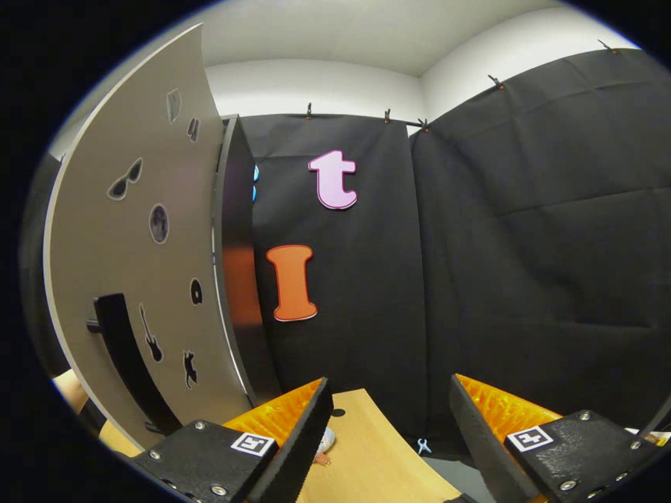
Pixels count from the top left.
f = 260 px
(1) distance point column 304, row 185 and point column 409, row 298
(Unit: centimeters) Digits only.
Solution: 72.0
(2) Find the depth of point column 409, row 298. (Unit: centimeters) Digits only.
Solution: 105.7
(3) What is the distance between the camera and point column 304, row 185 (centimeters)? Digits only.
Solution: 102.8
